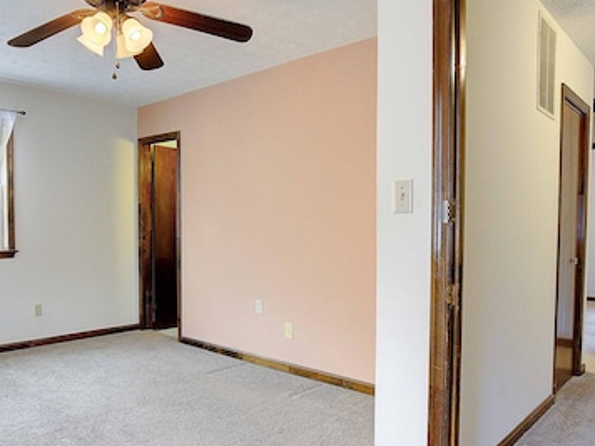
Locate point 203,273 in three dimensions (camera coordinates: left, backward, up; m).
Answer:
(0.89, -4.65, -0.47)

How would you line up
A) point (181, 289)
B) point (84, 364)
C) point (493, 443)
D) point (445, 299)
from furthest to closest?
point (181, 289) → point (84, 364) → point (493, 443) → point (445, 299)

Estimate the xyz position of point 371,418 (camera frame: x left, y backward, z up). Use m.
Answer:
(-0.41, -3.03, -1.14)

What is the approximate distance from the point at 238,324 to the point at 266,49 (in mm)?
2230

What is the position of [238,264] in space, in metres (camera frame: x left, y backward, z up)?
(0.53, -4.36, -0.36)

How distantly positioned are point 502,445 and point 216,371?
202cm

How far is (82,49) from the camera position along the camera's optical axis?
3.41 m

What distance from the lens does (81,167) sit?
473 cm

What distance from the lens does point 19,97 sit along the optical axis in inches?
167

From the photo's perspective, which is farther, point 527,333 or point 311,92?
point 311,92

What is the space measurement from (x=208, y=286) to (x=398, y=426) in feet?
9.96

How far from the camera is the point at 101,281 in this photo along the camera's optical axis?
193 inches

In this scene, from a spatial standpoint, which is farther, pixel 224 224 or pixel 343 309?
pixel 224 224

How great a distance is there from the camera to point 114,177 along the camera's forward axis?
5023mm

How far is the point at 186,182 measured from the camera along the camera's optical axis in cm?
474

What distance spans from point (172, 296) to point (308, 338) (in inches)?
93.3

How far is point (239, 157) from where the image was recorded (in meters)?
4.30

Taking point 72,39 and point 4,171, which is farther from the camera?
point 4,171

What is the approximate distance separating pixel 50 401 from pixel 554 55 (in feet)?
11.9

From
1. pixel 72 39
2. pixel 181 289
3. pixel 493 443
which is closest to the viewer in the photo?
pixel 493 443

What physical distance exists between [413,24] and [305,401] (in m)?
2.37

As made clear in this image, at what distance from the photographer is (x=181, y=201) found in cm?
480

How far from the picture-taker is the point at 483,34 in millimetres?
2314
